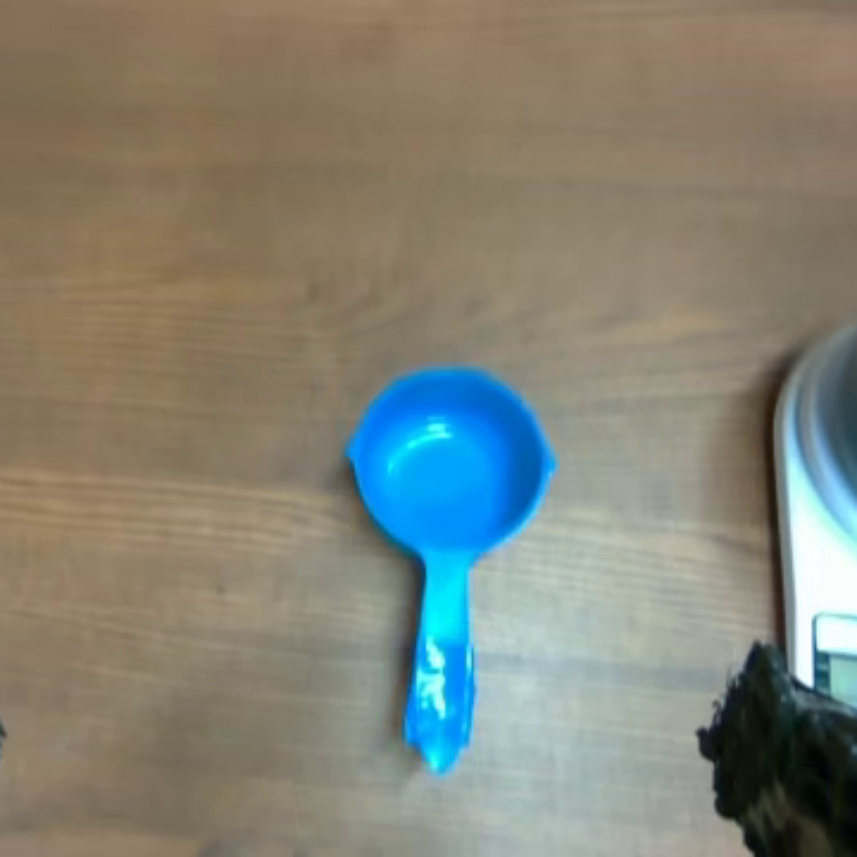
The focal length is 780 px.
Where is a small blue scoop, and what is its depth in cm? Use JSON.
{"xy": [451, 455], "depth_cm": 39.3}
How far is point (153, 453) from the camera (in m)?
0.399
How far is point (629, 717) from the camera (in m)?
0.352
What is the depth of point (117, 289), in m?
0.436
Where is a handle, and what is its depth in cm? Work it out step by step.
Location: (441, 701)
Edges: (433, 769), (458, 556)
Span in pixels = √((458 − 433)² + (769 − 556)²) = 214 px
Physical span ≈ 8.5 cm
Distance from the camera = focal length × physical span ÷ span in pixels = 780 × 8.5 ÷ 214 = 31.0 cm
